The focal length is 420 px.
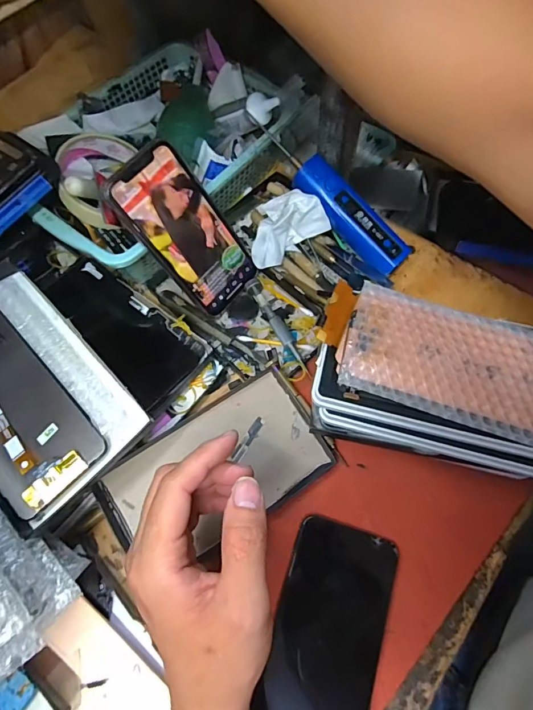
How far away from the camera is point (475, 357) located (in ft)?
0.989

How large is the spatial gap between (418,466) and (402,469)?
0.014 m

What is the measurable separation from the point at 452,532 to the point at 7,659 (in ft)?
0.990

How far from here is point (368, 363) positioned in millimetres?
298

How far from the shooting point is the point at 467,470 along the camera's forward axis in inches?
13.52

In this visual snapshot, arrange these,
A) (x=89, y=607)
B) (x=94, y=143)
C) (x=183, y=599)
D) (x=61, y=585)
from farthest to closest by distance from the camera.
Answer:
(x=94, y=143) > (x=89, y=607) > (x=61, y=585) > (x=183, y=599)

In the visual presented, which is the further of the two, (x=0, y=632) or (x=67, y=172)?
(x=67, y=172)

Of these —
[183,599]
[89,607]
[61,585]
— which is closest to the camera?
[183,599]

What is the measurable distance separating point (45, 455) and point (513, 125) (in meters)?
0.338

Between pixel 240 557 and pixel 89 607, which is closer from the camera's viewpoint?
pixel 240 557

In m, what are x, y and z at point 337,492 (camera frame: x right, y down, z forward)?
(0.057, 0.111, 0.338)

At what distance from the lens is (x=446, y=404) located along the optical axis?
0.944 ft

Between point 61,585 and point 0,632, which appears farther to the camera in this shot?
point 61,585

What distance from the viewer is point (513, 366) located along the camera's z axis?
30.0 centimetres

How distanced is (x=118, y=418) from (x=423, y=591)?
0.254 m

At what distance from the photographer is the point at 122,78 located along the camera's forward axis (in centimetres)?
45.0

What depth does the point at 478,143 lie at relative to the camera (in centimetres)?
22.9

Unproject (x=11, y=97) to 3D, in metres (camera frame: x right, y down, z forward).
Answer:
(-0.234, -0.236, 0.385)

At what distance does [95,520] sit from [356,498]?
0.693 feet

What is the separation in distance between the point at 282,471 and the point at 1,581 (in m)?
0.197

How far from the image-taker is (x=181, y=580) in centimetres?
20.7

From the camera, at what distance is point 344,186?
39.3 cm

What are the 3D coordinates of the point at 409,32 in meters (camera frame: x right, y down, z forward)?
(0.073, -0.164, 0.214)
